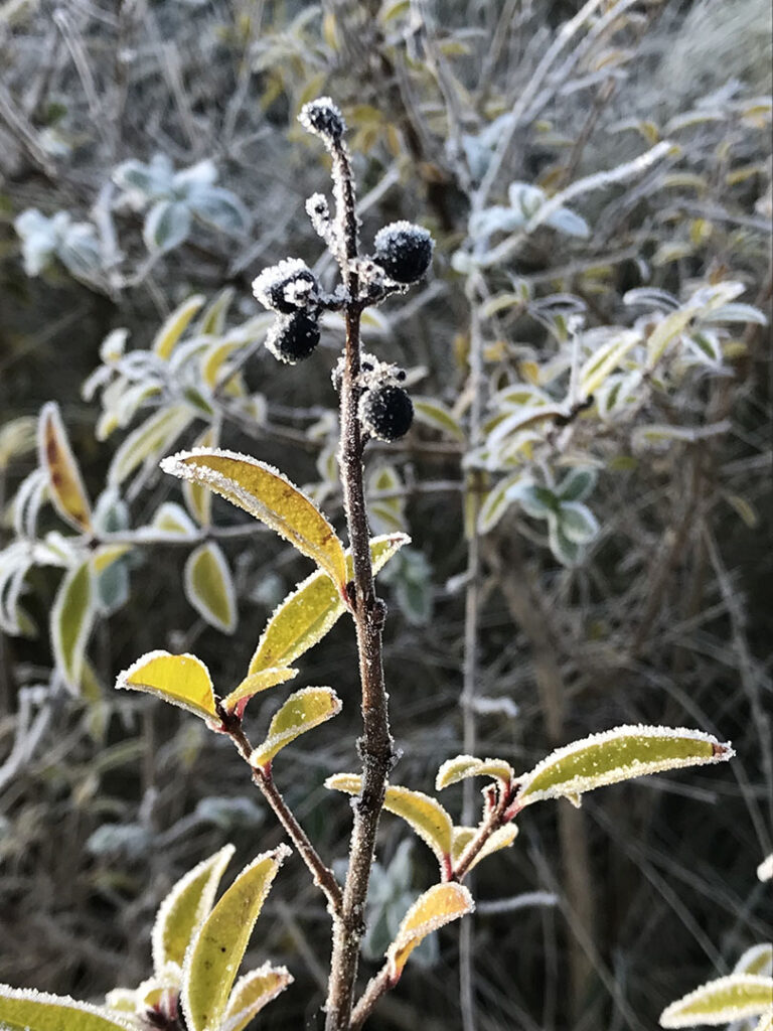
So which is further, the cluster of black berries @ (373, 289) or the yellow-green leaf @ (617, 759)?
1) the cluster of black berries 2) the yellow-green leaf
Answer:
2) the yellow-green leaf
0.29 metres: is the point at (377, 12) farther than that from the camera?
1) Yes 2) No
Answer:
1) Yes
